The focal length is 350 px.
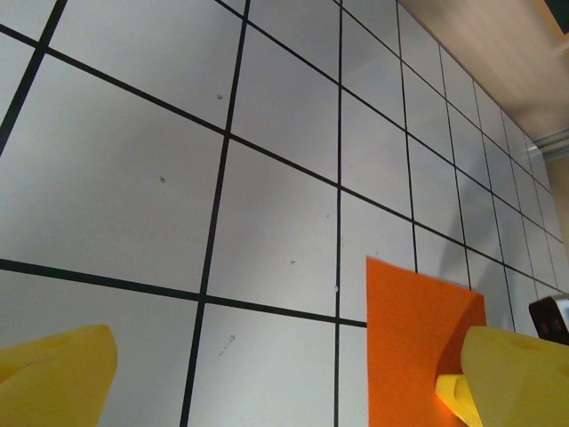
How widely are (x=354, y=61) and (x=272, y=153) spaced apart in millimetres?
162

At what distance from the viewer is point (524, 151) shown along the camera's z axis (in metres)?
0.631

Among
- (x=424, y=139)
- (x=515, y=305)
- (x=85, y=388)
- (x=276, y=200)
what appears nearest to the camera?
(x=85, y=388)

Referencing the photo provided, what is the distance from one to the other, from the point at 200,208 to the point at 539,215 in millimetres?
622

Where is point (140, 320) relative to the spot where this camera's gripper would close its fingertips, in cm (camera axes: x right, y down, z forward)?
(-6.6, 1.3, 6.5)

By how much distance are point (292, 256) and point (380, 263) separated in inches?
3.60

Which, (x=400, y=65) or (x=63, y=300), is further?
(x=400, y=65)

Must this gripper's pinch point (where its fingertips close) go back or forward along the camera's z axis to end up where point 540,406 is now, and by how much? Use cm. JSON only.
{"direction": "back", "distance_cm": 2.6}

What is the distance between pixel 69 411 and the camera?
0.248 ft

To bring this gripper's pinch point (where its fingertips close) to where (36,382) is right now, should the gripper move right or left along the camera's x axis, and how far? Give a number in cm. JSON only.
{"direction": "left", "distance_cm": 4.8}

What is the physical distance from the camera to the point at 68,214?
0.151 meters

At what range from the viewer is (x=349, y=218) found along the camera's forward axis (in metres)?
0.270

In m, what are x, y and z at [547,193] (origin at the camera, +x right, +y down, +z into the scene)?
(0.501, -0.042, 0.659)

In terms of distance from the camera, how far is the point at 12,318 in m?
0.131

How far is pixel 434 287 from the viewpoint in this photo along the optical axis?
0.321m

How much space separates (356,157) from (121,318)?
0.711 feet

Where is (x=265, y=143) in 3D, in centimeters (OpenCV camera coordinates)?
(-1.2, -4.8, 23.5)

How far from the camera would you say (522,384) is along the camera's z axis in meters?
0.072

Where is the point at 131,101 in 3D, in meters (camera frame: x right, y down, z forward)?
(-0.079, -0.059, 0.183)

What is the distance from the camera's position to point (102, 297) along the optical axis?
0.498 feet

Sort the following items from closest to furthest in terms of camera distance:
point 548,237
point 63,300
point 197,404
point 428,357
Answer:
1. point 63,300
2. point 197,404
3. point 428,357
4. point 548,237

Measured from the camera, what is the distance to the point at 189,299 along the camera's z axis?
17.6cm

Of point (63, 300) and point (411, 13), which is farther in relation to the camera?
point (411, 13)

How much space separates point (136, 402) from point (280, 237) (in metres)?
0.116

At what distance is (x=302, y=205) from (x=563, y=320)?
0.215 m

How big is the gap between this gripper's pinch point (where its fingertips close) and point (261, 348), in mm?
109
